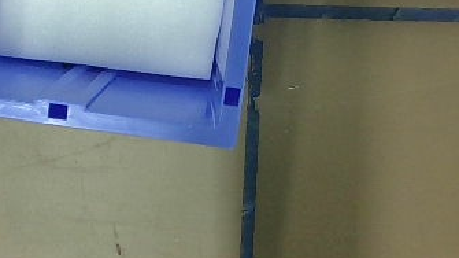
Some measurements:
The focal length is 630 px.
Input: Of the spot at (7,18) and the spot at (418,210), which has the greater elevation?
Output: The spot at (7,18)
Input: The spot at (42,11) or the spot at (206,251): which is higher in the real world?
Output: The spot at (42,11)
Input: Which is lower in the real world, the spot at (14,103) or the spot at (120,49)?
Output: The spot at (120,49)
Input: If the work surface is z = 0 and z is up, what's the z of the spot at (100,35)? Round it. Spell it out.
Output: Three centimetres
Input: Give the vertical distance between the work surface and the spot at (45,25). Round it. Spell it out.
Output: Three centimetres
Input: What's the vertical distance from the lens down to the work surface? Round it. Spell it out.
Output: Forty-eight centimetres
